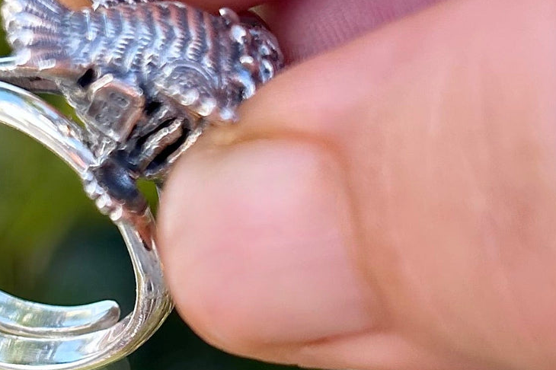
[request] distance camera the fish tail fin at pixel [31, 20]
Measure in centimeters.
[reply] 9.2 cm
